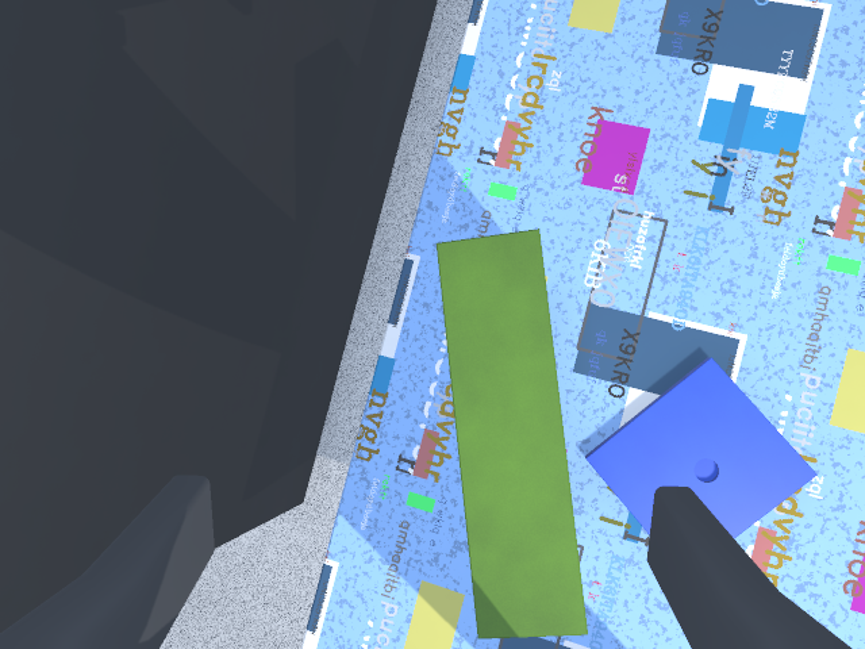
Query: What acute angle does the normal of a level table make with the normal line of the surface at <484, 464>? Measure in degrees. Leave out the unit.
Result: 0
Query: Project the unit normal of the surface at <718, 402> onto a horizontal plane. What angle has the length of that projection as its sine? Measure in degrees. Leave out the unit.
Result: 0
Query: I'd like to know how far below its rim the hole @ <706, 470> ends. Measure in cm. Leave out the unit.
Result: 0.6
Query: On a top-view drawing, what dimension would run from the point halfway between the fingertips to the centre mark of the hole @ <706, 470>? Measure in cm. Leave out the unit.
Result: 14.7
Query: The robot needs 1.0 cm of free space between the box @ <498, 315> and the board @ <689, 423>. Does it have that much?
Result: yes
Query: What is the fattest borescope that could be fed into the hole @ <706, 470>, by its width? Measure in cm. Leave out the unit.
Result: 1.9
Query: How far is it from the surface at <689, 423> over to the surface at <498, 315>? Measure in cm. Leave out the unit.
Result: 27.8
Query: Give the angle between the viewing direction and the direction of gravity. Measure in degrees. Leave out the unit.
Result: 11
